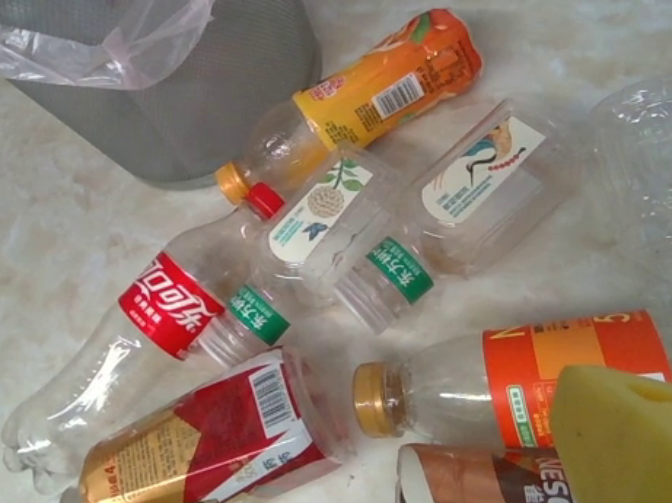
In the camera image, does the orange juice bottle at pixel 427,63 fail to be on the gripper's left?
Yes.
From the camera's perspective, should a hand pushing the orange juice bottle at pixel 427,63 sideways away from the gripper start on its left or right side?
Left.
